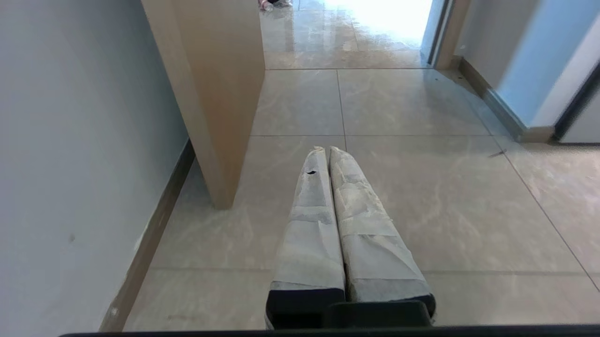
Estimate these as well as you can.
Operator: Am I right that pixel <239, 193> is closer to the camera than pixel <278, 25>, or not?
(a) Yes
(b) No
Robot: (a) Yes
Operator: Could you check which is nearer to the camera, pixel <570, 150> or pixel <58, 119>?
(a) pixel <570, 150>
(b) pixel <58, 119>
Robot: (b) pixel <58, 119>
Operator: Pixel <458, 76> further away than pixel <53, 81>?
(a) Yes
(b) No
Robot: (a) Yes
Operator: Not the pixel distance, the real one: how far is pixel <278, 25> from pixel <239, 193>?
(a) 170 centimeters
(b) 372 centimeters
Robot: (a) 170 centimeters
